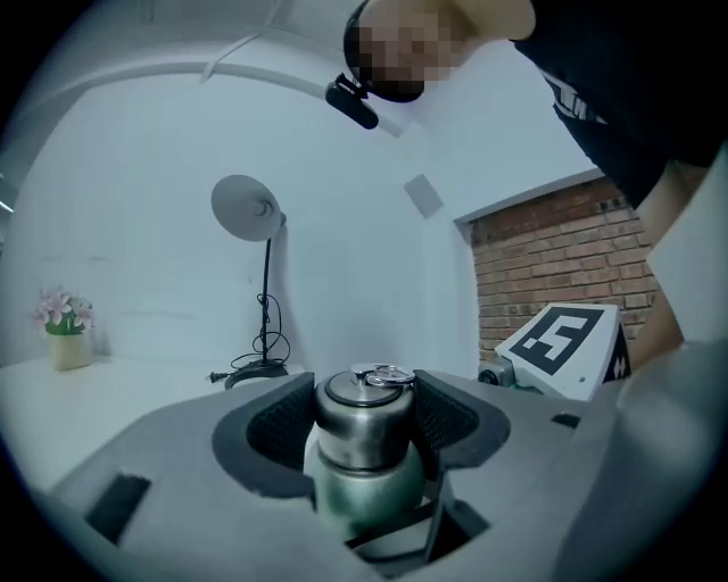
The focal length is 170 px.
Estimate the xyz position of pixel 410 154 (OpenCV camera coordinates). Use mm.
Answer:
(324, -954, 993)

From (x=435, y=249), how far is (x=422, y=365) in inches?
24.07

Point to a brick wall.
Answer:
(536, 267)

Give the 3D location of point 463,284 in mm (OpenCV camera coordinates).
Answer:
(511, -26, 806)

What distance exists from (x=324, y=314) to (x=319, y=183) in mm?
531

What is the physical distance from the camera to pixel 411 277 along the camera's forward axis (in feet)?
2.70

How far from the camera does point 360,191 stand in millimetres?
734

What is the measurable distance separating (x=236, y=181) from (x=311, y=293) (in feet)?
1.31

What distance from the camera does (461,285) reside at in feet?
2.61

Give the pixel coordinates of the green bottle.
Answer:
(367, 495)

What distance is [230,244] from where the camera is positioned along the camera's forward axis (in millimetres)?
445

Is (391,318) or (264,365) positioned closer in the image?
(264,365)

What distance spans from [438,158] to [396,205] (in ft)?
1.40

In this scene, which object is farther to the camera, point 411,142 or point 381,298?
point 411,142

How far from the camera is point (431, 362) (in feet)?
2.67

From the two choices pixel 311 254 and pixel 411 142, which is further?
pixel 411 142

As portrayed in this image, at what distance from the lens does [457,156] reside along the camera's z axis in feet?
2.39

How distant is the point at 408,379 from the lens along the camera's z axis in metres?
0.08

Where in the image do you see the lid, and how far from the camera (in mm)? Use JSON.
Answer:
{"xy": [362, 418], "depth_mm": 68}

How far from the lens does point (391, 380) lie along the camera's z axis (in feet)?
0.27
